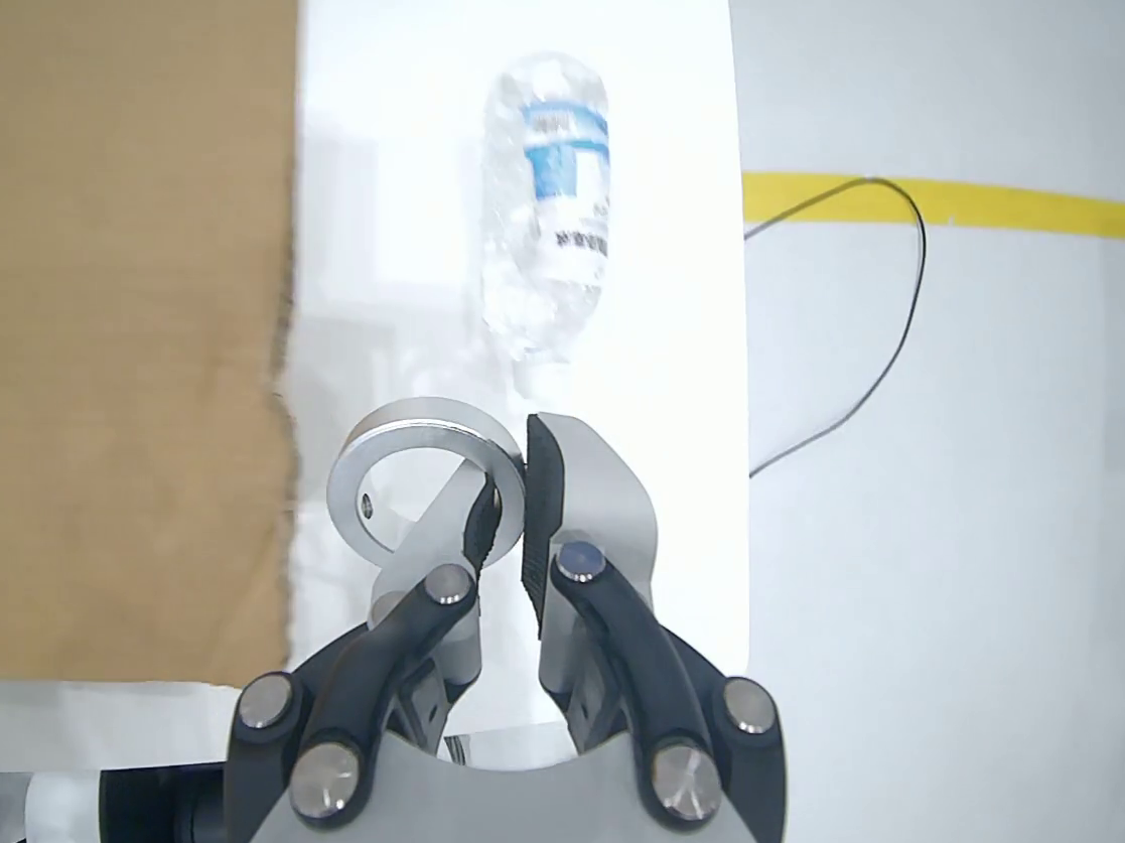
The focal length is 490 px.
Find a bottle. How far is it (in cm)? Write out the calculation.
Pixel: (546, 166)
Opposite edges: (542, 389), (548, 54)
Size in pixels = sqrt((548 - 542)**2 + (389 - 54)**2) = 335 px
Actual size ~ 18.0 cm
Distance = focal length * actual size / size in pixels = 490 * 18.0 / 335 = 26.3 cm
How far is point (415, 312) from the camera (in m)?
0.31
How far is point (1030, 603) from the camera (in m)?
1.09
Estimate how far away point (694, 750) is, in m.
0.06
